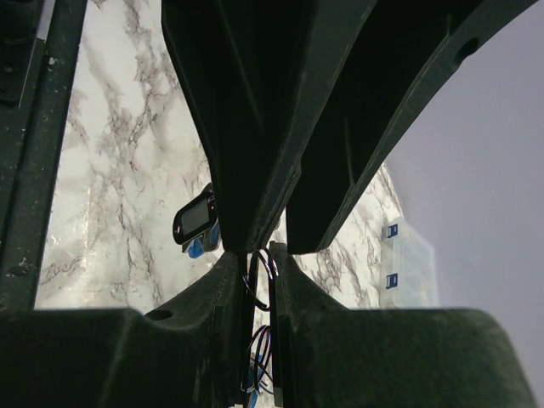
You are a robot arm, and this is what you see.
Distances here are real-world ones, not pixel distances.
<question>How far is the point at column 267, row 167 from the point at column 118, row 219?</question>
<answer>~33.2 centimeters</answer>
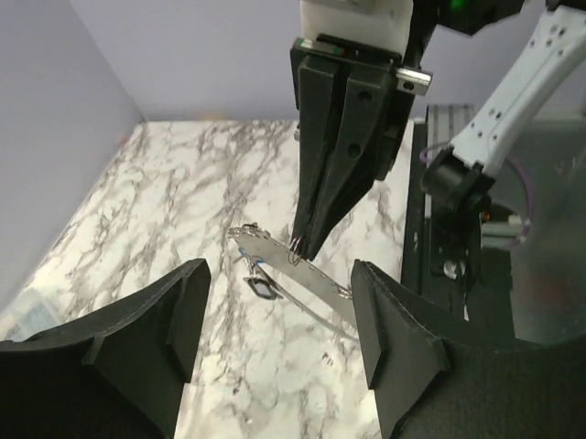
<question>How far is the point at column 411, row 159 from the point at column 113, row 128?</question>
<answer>~72.2 centimeters</answer>
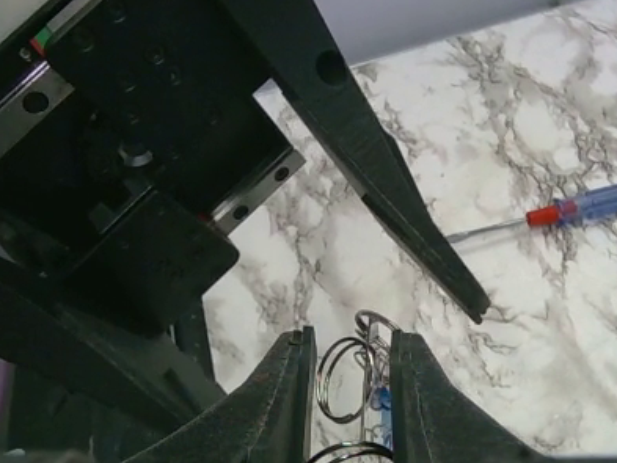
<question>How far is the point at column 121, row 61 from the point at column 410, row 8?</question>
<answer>~66.3 centimeters</answer>
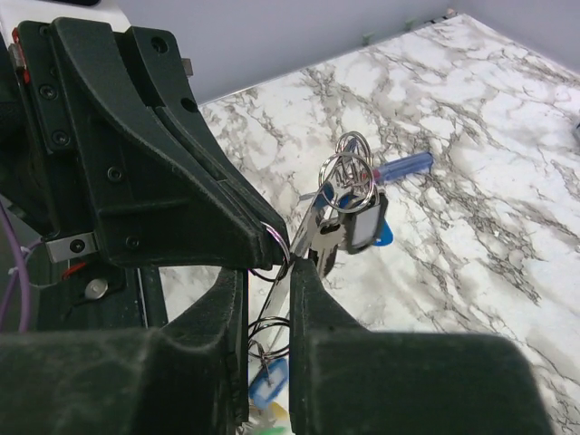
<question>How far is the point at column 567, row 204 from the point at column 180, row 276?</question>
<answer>~48.8 centimeters</answer>
